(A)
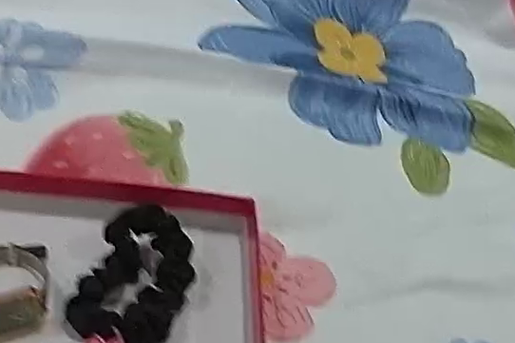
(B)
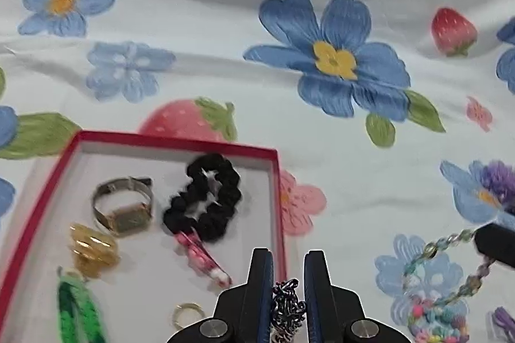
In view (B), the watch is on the left.
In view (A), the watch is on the left.
